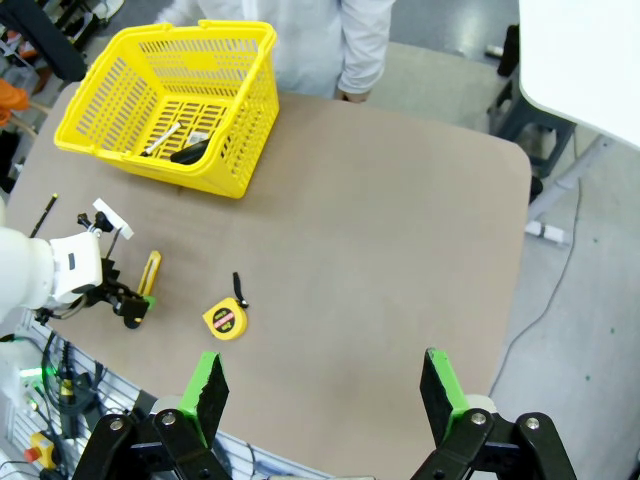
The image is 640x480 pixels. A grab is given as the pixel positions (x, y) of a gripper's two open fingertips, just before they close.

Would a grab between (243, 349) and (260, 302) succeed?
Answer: No

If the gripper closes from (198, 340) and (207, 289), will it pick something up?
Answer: No

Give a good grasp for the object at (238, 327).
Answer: [[228, 346], [235, 292]]

